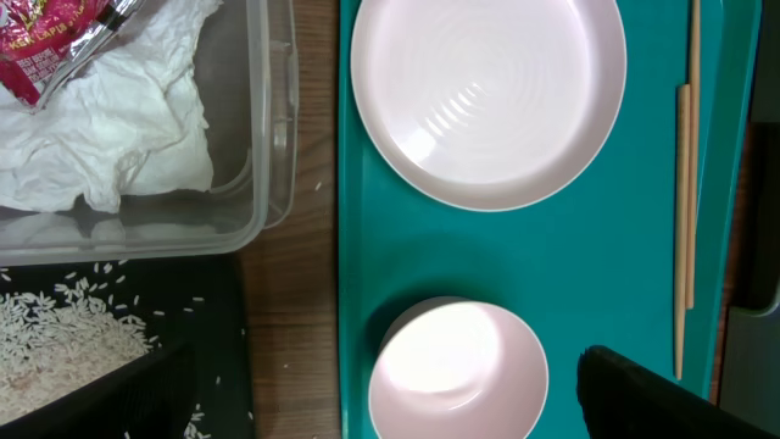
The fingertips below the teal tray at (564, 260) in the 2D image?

yes

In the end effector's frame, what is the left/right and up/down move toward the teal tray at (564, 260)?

right by 135 millimetres, down by 89 millimetres

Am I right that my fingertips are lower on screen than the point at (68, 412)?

no

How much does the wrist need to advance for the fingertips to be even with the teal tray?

190 millimetres

